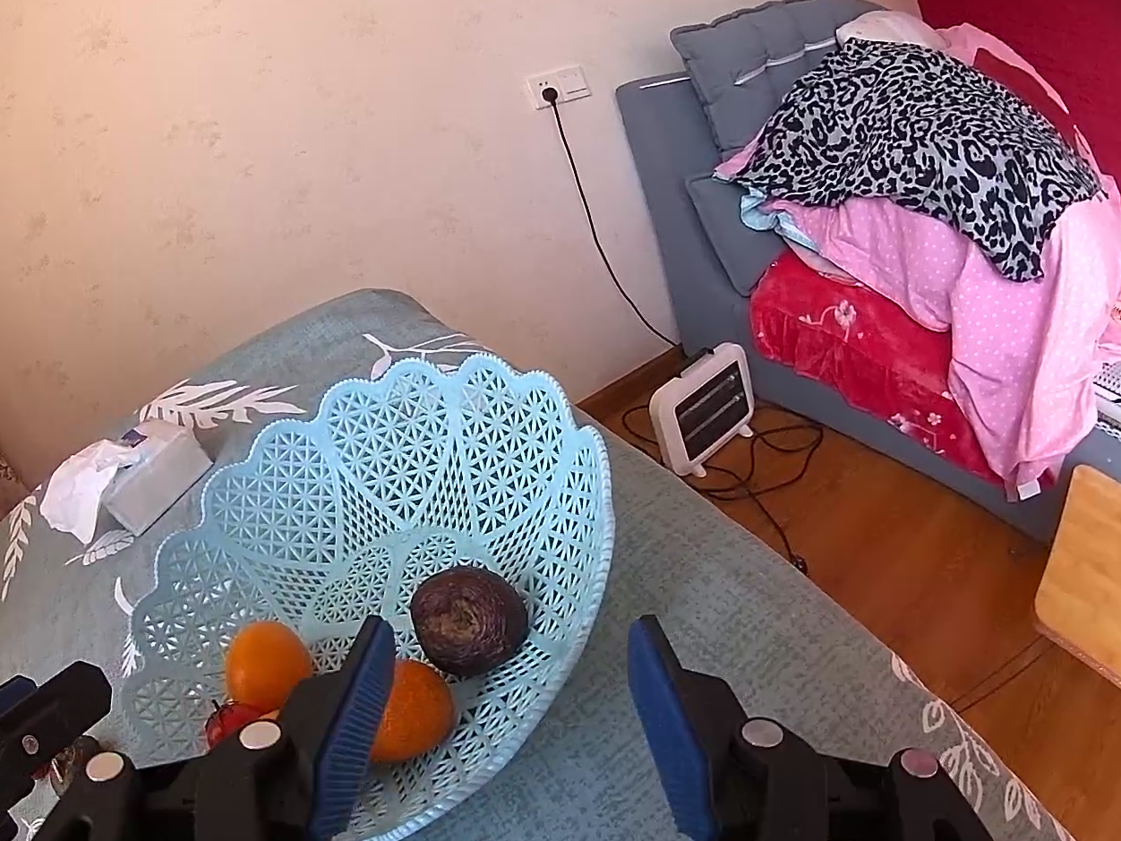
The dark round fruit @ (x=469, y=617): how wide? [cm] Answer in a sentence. The dark round fruit @ (x=469, y=617) is approximately 3.8 cm in width.
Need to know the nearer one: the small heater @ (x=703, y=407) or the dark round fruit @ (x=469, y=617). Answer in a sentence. Between the small heater @ (x=703, y=407) and the dark round fruit @ (x=469, y=617), the one closer to the camera is the dark round fruit.
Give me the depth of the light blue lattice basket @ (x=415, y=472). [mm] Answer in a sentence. The light blue lattice basket @ (x=415, y=472) appears at a camera distance of 261 mm.
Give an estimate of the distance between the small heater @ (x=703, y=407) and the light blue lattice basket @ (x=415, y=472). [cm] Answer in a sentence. The light blue lattice basket @ (x=415, y=472) lies at a distance from the small heater @ (x=703, y=407) of about 111.7 cm.
